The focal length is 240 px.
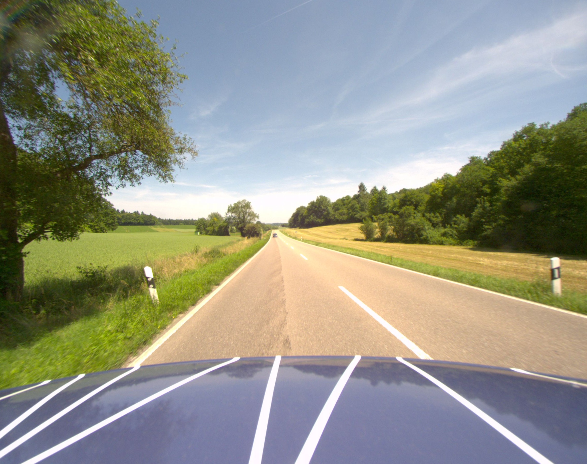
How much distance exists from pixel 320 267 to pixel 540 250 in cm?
4207

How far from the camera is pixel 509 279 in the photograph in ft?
46.2

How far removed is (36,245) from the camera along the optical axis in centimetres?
536

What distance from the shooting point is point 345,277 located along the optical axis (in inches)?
358

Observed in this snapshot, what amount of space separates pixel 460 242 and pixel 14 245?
55.7 meters

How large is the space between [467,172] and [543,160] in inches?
848

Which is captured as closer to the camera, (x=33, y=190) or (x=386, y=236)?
(x=33, y=190)

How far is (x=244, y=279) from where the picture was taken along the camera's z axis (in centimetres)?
887

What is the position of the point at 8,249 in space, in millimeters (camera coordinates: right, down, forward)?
(-7107, 432, 5368)

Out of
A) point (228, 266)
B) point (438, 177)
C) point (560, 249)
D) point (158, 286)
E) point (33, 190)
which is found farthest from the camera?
point (438, 177)

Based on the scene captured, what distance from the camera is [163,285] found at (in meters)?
9.38

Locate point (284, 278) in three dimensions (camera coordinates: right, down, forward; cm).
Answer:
(-40, 178, 891)

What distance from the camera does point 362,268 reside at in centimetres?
1116

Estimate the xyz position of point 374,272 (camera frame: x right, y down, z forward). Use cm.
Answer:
(332, 172, 1001)

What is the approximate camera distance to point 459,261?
21792 millimetres

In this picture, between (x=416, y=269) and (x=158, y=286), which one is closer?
(x=158, y=286)

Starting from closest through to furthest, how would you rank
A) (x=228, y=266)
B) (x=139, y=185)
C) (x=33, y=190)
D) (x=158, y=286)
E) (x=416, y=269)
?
(x=33, y=190) → (x=139, y=185) → (x=158, y=286) → (x=416, y=269) → (x=228, y=266)

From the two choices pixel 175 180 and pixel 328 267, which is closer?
pixel 175 180

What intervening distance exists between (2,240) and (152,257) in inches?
711

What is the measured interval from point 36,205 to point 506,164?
68237 mm

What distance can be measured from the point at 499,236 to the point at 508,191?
7.37 metres

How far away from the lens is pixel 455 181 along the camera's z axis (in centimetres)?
5667

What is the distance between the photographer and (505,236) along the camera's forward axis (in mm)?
39813
